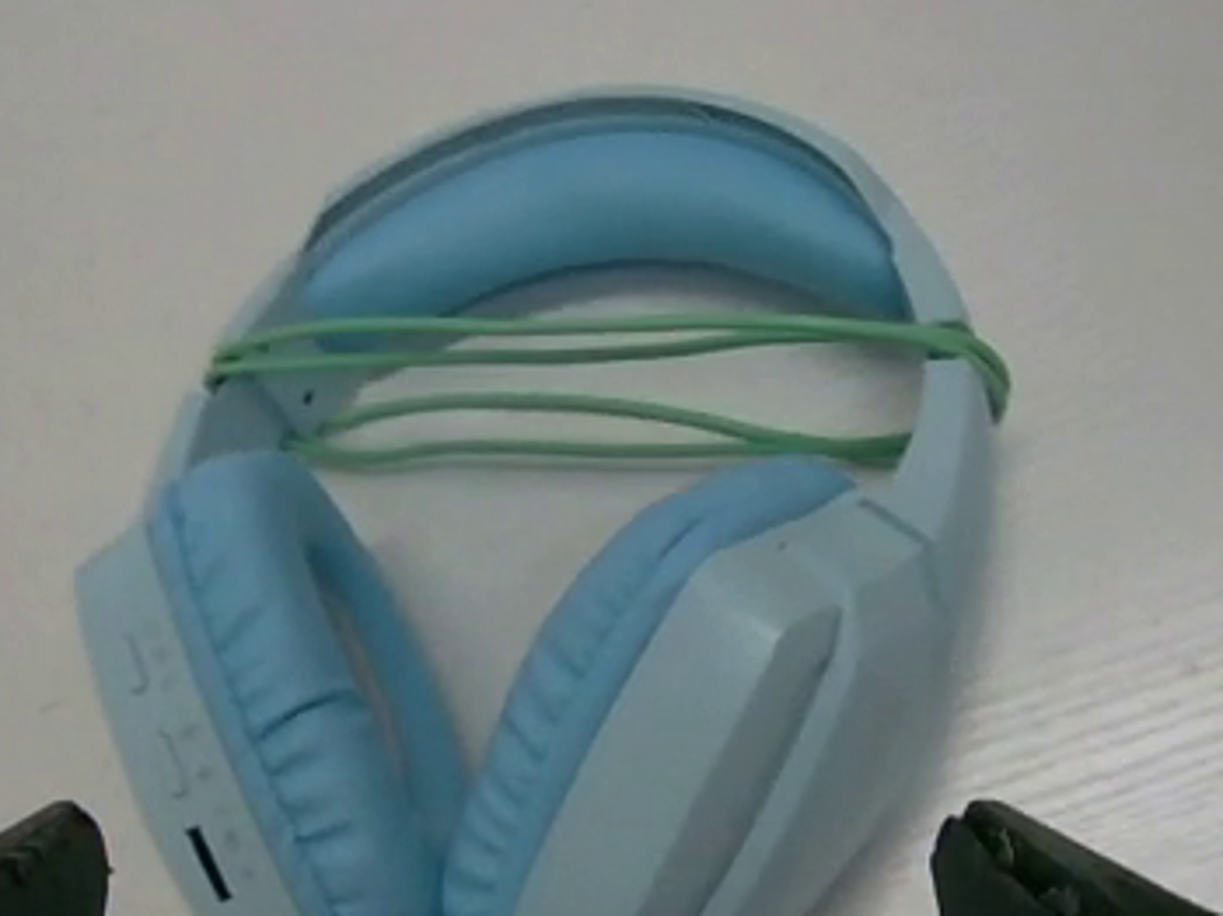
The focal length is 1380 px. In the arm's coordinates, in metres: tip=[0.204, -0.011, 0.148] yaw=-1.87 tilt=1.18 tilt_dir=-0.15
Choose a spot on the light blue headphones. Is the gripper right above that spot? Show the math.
Light blue headphones: pixel (557, 645)
Where the gripper would land: (723, 910)
Gap right in the picture ≈ -0.019 m
Gap up in the picture ≈ 0.042 m
Picture right, in the arm's axes = (cos(yaw), sin(yaw)) = (cos(-1.87), sin(-1.87)) = (-0.295, -0.956)
Picture up, in the arm's axes = (-sin(yaw), cos(yaw)) = (0.956, -0.295)
Move = gap right × picture right + gap up × picture up = -0.019 × (-0.295, -0.956) + 0.042 × (0.956, -0.295) = (0.046, 0.006) m
Target = tip + move = (0.204, -0.011) + (0.046, 0.006) = (0.250, -0.005) m
Distance to move = √(0.046² + 0.006²) = 0.046 m
Lined up (within 0.02 m)? 0.046 ≥ 0.02, so no
